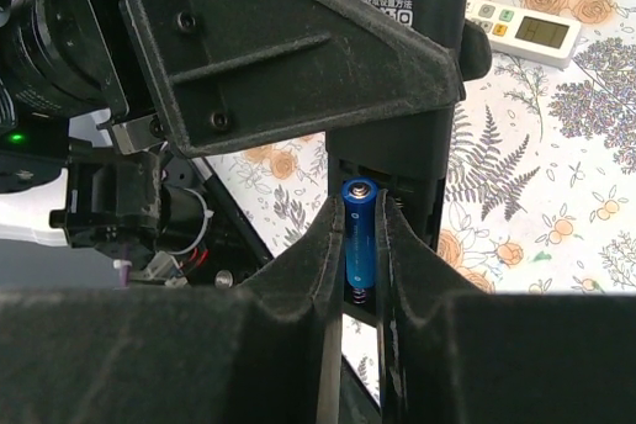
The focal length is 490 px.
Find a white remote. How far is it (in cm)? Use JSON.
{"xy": [526, 32], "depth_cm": 39.5}
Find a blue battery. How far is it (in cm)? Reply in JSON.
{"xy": [361, 237], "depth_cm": 13.5}
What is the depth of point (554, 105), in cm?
38.7
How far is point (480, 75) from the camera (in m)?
0.131
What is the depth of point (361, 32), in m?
0.120
